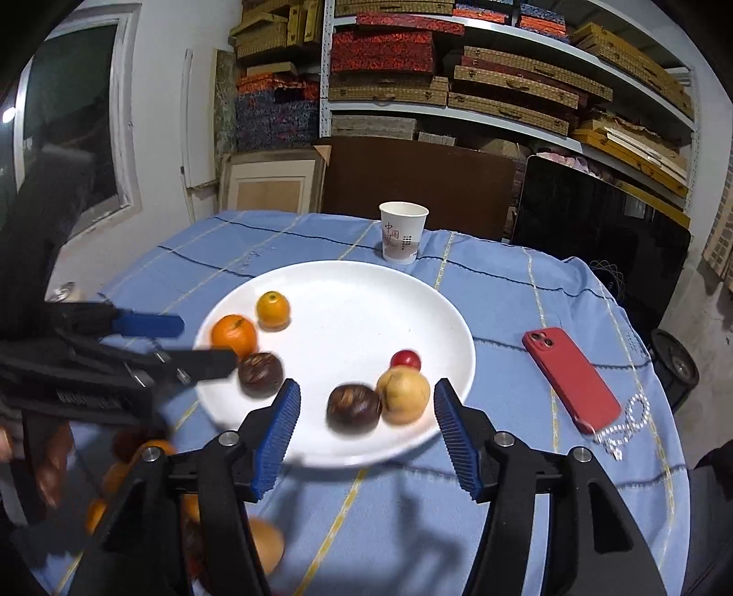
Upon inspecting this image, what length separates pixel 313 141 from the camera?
47.66 inches

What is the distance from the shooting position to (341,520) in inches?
5.92

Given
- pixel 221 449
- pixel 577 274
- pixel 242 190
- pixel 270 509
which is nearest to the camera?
pixel 221 449

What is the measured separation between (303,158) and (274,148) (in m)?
0.301

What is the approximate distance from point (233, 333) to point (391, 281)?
189 mm

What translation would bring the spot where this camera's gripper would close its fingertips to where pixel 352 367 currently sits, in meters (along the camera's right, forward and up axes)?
(-0.016, 0.126, -0.014)

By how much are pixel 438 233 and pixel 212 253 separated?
42.1cm

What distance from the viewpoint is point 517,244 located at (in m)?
1.041

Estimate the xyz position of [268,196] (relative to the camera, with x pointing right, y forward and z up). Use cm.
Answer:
(-49.5, 125.6, 57.6)

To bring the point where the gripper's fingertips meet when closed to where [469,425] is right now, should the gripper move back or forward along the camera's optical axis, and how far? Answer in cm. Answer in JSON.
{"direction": "back", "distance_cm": 4.6}

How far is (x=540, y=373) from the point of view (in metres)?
0.259

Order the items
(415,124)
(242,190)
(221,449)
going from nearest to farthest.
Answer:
1. (221,449)
2. (415,124)
3. (242,190)

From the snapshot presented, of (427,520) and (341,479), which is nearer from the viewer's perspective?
(427,520)

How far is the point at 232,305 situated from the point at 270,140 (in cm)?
141.1

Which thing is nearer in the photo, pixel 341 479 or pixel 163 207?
pixel 341 479

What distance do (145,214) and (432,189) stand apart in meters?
1.360

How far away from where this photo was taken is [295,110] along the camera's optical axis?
3.748ft

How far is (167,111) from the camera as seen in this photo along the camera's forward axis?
0.838m

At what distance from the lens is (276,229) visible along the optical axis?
1.724ft

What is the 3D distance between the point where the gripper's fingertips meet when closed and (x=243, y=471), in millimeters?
76

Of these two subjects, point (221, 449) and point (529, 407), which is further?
point (529, 407)

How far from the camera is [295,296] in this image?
0.324 meters

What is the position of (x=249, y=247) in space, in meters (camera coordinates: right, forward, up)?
(-0.212, 0.462, 0.116)

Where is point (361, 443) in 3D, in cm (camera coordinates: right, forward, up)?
(-0.5, 18.8, -9.4)

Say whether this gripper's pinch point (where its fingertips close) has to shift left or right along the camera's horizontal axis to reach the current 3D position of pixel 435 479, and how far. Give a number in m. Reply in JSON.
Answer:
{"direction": "right", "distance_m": 0.048}

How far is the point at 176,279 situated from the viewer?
1.217ft

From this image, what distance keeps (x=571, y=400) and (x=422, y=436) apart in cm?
17.6
